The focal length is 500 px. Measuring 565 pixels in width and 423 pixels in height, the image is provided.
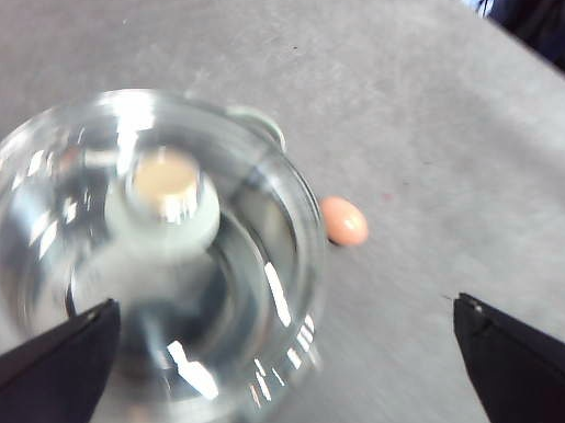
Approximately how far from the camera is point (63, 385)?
0.102 meters

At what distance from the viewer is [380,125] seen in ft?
2.149

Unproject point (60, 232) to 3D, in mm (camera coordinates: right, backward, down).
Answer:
(-173, -392, 17)

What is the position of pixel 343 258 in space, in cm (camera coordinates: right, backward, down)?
(6.6, -53.4, 5.0)

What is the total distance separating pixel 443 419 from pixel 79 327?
1.427 ft

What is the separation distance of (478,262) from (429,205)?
3.41 inches

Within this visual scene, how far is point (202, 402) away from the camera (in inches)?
11.64

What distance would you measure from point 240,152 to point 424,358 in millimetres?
272

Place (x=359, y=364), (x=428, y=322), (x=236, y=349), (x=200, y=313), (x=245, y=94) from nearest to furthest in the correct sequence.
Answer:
1. (x=236, y=349)
2. (x=200, y=313)
3. (x=359, y=364)
4. (x=428, y=322)
5. (x=245, y=94)

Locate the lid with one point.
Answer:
(138, 266)

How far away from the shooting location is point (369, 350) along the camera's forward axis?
0.483m

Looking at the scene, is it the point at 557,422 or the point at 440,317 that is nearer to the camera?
the point at 557,422

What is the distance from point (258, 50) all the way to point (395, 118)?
20.7 cm

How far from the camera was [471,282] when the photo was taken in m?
0.554

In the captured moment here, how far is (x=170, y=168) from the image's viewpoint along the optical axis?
0.309m

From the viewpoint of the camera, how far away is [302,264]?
37.5 cm

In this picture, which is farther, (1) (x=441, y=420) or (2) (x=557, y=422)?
(1) (x=441, y=420)

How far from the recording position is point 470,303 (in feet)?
0.405
